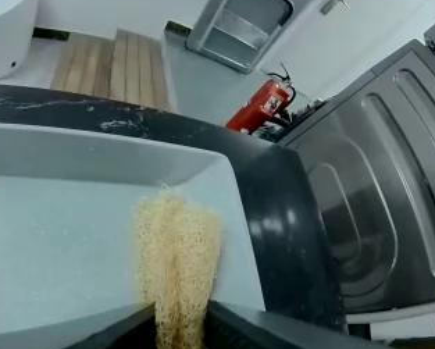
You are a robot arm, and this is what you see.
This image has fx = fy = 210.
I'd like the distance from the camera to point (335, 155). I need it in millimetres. 513 millimetres.
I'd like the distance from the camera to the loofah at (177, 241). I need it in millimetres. 99 millimetres.
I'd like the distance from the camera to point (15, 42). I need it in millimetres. 822 millimetres.
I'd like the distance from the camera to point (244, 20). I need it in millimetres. 1404 millimetres.
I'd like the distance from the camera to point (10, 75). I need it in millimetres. 906 millimetres.
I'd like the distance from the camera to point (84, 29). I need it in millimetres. 1277 millimetres.
